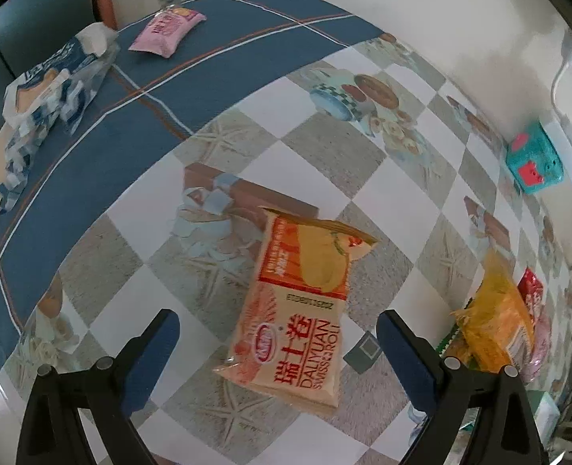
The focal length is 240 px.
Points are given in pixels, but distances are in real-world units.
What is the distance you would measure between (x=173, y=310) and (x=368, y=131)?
195mm

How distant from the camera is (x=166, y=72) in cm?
17.1

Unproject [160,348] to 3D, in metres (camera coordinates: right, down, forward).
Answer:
(-0.050, 0.046, 0.081)

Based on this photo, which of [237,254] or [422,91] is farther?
[422,91]

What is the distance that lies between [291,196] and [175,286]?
0.294 feet

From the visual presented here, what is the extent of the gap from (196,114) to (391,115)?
17.3cm

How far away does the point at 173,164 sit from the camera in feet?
0.48

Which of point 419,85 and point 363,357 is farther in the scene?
point 419,85

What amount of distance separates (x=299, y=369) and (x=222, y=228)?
89 millimetres

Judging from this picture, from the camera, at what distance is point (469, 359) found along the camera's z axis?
0.400 feet

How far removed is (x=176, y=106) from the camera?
0.16 metres

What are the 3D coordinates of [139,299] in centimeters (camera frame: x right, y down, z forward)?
(-8.4, 3.8, 11.9)

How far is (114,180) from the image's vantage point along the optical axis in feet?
0.44

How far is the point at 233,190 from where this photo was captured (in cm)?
14.8

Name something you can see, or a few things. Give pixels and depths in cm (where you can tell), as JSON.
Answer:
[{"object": "pink packet", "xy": [166, 29]}, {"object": "blue-and-white bag", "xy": [52, 85]}, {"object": "orange Swiss roll packet", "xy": [297, 308], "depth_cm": 10.5}]

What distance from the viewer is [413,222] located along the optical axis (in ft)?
0.55

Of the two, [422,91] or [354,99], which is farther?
[422,91]

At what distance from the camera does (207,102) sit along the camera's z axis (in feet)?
0.54
